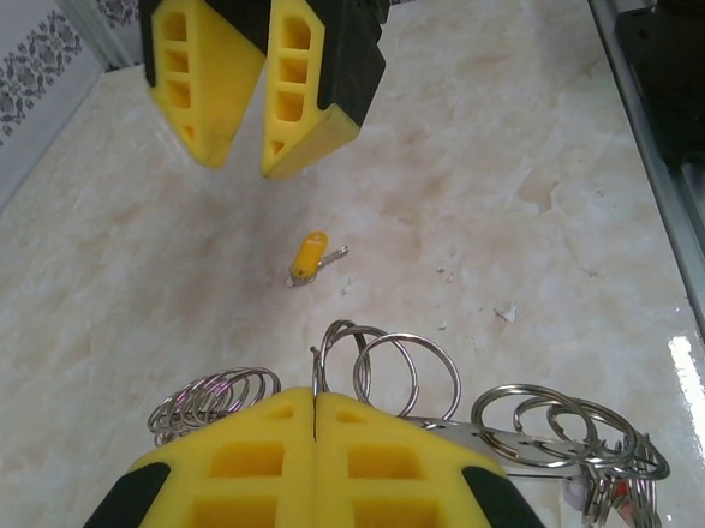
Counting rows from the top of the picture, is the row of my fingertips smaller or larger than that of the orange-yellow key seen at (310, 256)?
larger
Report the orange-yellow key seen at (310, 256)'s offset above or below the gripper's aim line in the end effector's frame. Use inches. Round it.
4 down
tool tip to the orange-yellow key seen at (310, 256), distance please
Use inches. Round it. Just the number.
12
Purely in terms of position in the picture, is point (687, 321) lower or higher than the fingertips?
higher
